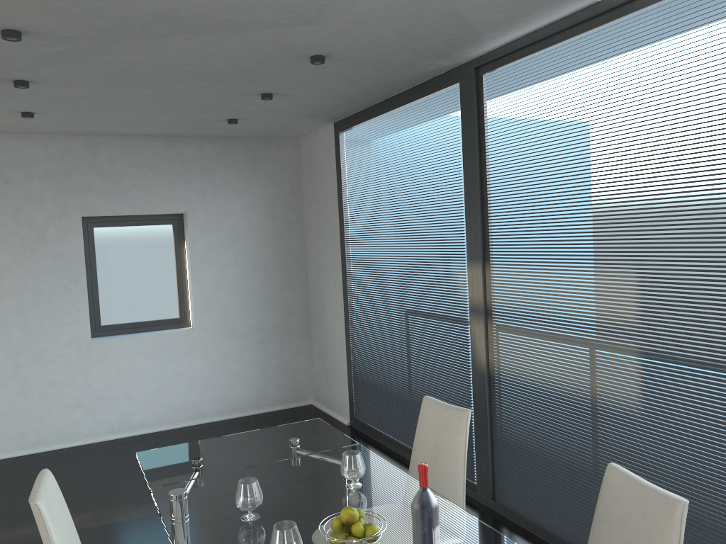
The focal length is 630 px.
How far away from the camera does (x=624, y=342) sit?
2.83m

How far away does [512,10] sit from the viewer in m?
2.89

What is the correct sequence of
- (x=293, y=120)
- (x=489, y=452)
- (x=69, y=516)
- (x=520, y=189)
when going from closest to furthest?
(x=69, y=516), (x=520, y=189), (x=489, y=452), (x=293, y=120)

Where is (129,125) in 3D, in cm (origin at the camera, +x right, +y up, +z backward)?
(-192, 120, -516)

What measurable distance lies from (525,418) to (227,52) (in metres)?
2.55

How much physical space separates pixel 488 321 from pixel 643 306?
3.76 ft

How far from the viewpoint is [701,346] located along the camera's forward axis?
8.28 ft

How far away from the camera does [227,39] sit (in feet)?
10.1

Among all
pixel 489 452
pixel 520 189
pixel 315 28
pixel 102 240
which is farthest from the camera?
pixel 102 240

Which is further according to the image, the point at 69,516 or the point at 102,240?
the point at 102,240

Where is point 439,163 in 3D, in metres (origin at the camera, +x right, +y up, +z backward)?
(0.50, 0.70, -4.09)

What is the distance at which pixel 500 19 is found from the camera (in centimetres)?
300

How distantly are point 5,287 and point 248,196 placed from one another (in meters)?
2.24

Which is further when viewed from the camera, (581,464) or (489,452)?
(489,452)

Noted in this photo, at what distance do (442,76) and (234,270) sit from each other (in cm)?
299

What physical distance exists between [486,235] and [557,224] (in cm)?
56

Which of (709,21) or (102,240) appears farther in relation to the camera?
(102,240)

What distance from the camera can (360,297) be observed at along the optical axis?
17.3ft

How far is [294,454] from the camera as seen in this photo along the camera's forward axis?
2.84 metres

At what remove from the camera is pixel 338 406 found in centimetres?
589

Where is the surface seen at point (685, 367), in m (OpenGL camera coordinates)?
(1.32, -0.39, -2.57)

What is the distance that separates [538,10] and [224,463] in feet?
8.20

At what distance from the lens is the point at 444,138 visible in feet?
13.1
